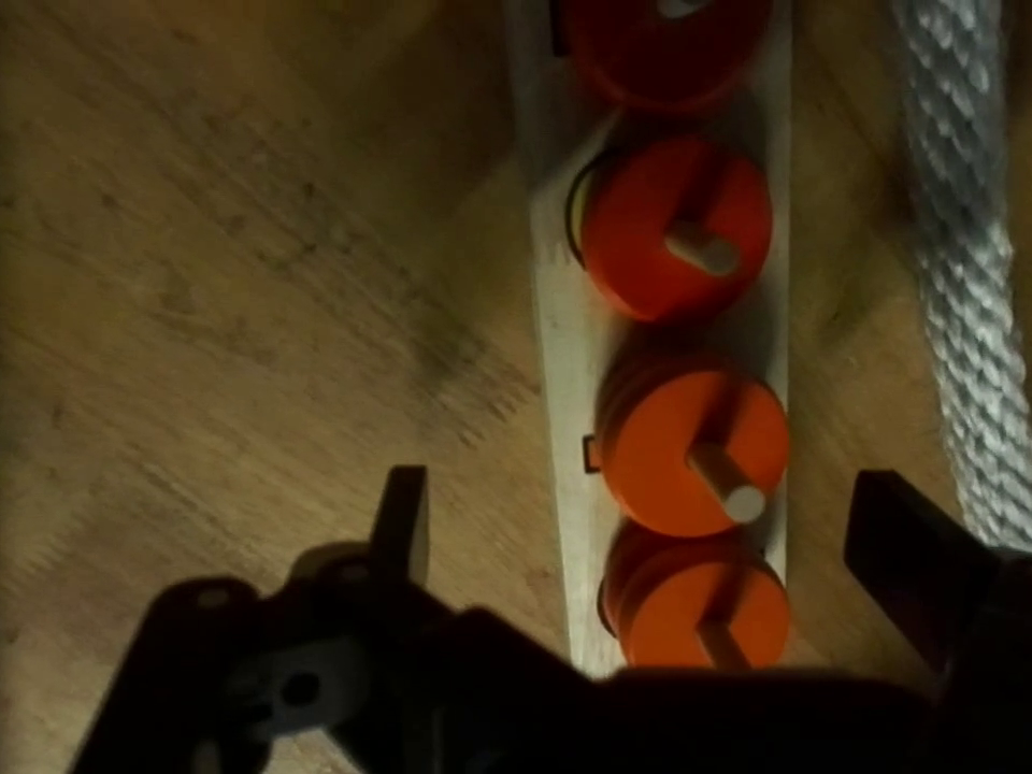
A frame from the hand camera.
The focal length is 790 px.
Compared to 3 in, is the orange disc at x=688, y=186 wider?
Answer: no
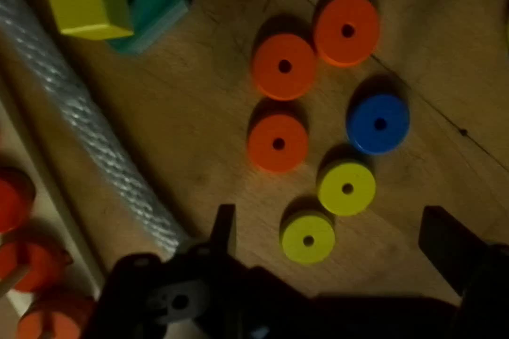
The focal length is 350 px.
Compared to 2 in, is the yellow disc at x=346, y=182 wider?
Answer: no
